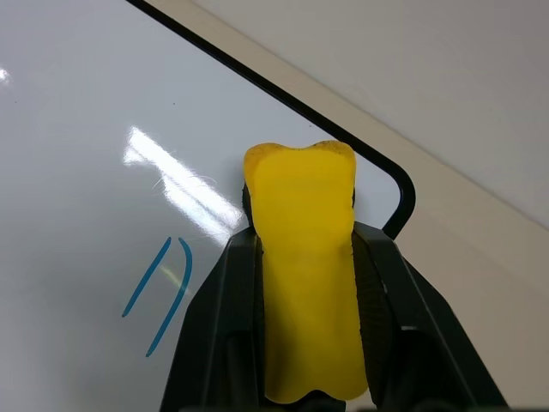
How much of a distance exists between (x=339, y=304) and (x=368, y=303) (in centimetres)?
1.1

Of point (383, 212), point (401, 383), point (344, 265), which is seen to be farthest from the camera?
point (383, 212)

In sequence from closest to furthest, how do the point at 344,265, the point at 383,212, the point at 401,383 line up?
the point at 401,383, the point at 344,265, the point at 383,212

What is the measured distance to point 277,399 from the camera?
0.084m

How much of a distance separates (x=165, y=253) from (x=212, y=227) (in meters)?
0.018

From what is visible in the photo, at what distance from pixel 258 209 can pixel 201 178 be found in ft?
0.116

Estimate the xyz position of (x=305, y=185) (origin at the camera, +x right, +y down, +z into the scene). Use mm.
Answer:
(11, -6, 100)

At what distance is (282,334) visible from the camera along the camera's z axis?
86 mm

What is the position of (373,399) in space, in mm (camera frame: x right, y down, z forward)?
(24, 45, 78)

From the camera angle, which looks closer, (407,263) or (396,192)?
(407,263)

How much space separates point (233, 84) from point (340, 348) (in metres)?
0.106

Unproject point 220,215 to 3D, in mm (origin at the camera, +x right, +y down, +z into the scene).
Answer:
(-18, 3, 119)

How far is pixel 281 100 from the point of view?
14.1cm

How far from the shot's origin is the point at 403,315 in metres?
0.063

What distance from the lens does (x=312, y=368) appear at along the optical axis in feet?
0.281

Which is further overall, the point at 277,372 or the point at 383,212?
the point at 383,212

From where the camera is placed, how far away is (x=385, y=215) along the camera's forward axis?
131 mm

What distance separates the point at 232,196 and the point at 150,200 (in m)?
0.029

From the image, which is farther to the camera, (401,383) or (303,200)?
(303,200)

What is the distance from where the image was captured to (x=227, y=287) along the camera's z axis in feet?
0.230

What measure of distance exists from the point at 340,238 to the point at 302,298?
2.0 cm

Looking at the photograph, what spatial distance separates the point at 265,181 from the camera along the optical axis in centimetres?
10.1

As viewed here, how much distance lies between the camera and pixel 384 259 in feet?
0.256
